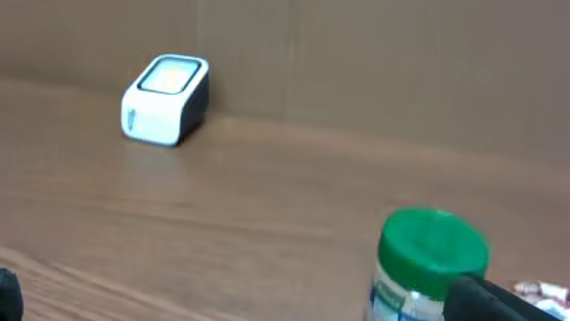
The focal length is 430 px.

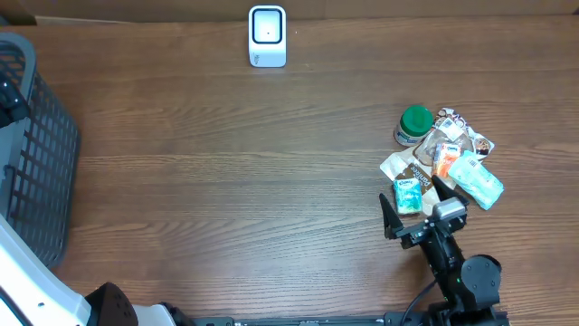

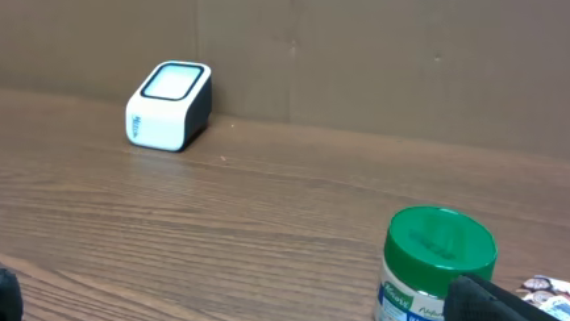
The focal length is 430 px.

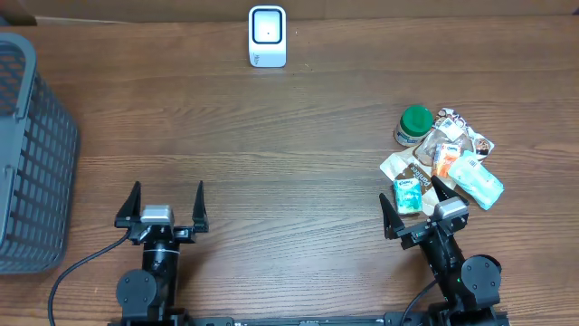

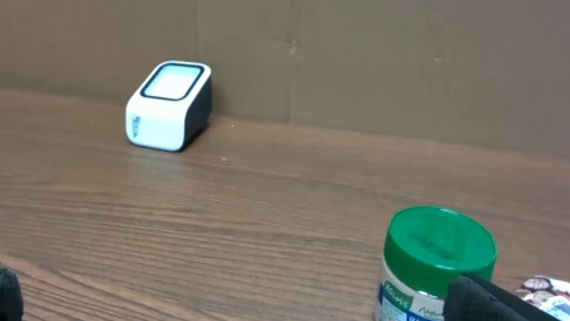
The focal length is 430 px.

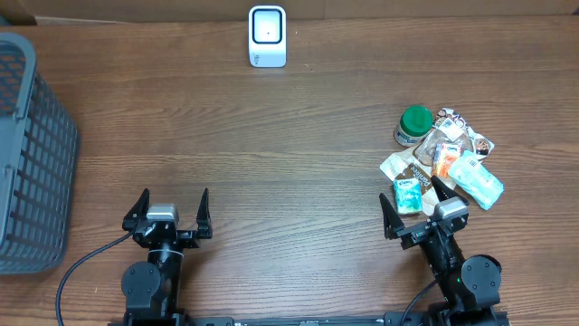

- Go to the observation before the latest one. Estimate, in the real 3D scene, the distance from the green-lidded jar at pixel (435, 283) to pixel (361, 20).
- 15.4 inches
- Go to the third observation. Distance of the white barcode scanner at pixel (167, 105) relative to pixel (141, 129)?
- 2.0 inches
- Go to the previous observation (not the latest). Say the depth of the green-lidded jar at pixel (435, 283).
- 10.3 inches
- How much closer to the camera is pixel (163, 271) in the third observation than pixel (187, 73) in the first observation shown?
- 8.3 inches
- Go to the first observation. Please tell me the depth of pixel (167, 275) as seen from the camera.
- 13.7 inches
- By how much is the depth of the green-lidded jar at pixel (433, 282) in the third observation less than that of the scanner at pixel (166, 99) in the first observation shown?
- 10.6 inches
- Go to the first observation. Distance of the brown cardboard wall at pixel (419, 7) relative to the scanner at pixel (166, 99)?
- 13.2 inches
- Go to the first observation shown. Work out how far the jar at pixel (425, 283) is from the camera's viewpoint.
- 10.4 inches
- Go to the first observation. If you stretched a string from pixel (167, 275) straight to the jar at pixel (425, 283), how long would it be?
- 7.8 inches
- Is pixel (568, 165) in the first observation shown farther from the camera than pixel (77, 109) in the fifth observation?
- no
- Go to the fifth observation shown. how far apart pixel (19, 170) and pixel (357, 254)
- 16.2 inches
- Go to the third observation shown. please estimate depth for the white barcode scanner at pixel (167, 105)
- 21.0 inches
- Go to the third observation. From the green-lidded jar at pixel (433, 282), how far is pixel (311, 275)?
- 4.8 inches
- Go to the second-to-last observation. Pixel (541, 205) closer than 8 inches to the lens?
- no
